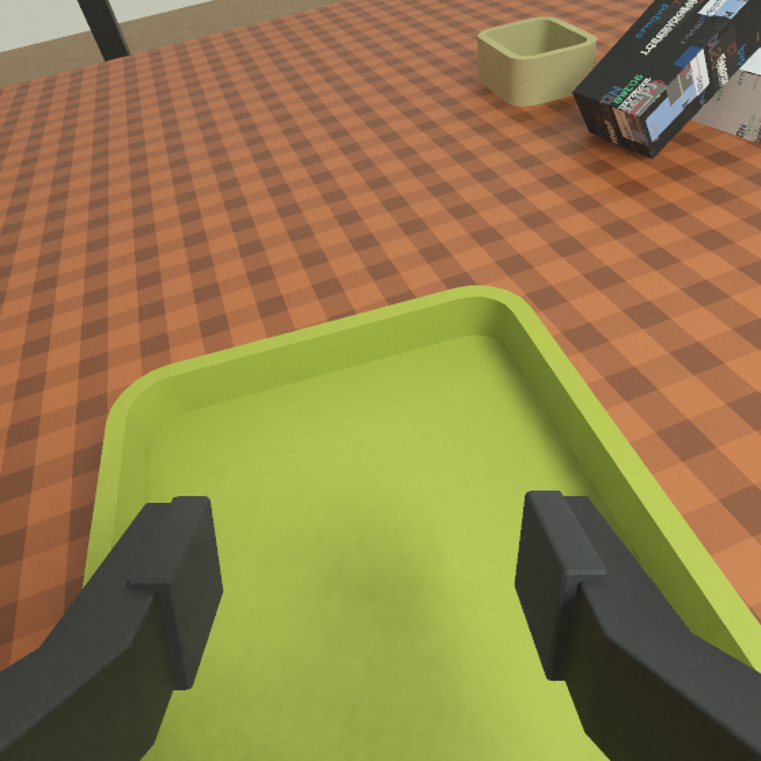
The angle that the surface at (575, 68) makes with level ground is 90 degrees.
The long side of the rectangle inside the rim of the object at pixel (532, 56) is 0.072 meters.
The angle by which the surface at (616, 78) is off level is 32 degrees.
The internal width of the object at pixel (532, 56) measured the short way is 0.053 meters.
